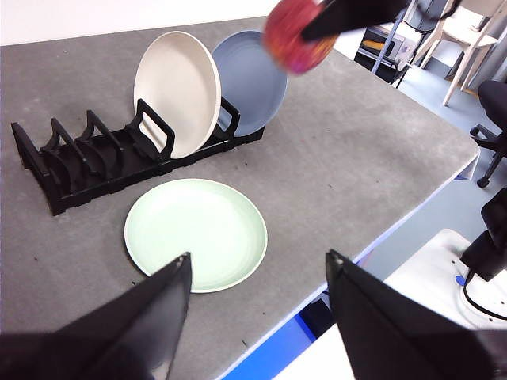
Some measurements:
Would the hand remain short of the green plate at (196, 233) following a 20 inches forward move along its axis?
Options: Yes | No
No

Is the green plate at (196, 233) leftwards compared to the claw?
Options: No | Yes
Yes

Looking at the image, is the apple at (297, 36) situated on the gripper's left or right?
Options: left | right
right

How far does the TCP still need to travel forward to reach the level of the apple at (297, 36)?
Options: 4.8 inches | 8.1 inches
8.1 inches

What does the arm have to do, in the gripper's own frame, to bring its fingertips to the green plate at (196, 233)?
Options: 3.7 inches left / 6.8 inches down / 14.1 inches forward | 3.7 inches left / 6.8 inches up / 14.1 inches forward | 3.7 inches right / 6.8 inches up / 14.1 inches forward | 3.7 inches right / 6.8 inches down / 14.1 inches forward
3.7 inches left / 6.8 inches down / 14.1 inches forward

